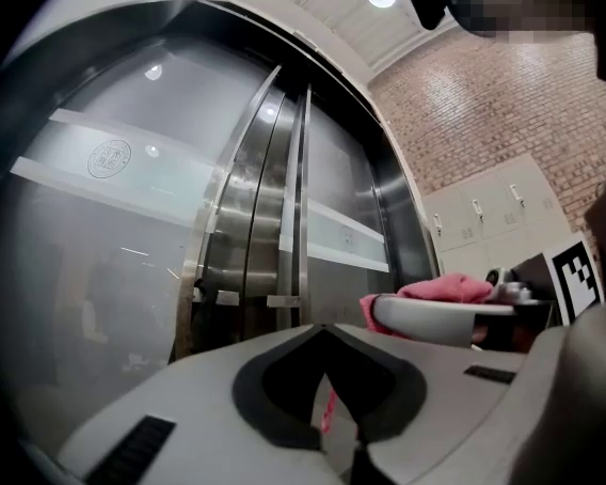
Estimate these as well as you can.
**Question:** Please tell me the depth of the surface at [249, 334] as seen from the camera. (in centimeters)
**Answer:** ~34.5 cm

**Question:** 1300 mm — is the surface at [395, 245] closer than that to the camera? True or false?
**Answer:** True

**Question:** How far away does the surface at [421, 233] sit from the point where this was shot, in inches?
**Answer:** ~32.4 in

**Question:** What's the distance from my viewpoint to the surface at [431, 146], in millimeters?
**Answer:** ~1322 mm

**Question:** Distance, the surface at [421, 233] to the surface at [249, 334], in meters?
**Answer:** ~1.008 m

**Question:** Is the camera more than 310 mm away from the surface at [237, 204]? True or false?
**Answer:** True

